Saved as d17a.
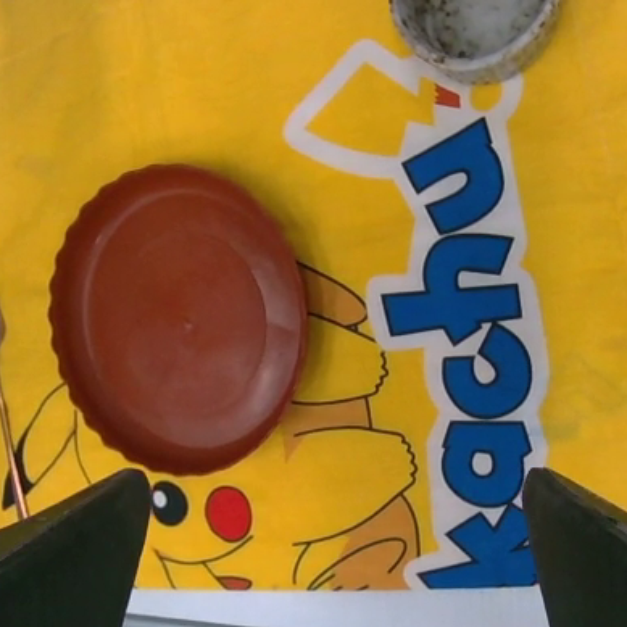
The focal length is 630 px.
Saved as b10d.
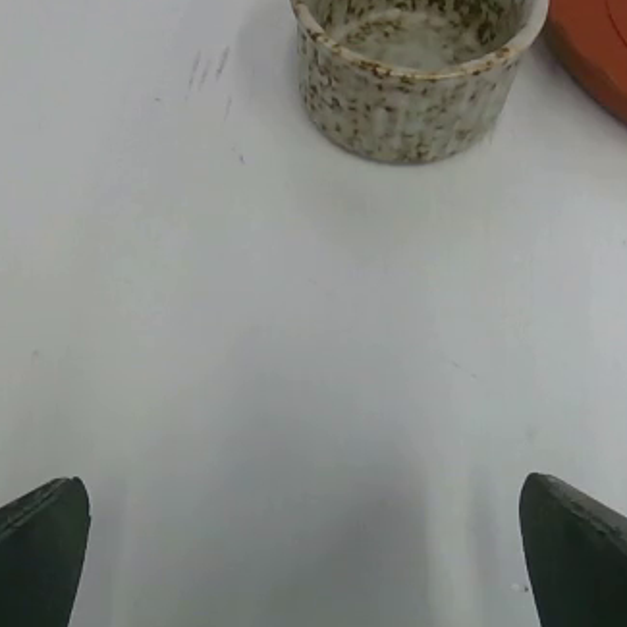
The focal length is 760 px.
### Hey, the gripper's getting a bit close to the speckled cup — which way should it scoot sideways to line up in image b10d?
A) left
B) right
B

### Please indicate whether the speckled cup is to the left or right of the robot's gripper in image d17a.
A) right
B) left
A

